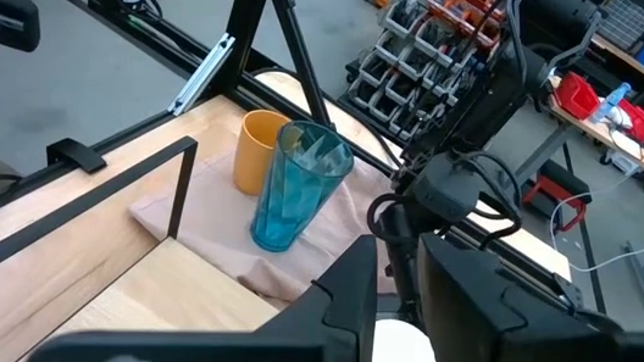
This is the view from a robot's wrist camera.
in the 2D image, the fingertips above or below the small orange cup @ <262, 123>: below
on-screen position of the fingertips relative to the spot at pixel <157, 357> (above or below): above
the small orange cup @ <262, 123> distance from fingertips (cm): 45
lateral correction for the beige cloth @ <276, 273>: left
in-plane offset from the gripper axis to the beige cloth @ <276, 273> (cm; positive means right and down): [-10, 19]
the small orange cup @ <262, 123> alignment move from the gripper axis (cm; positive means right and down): [-14, 5]
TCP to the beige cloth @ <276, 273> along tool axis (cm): 27
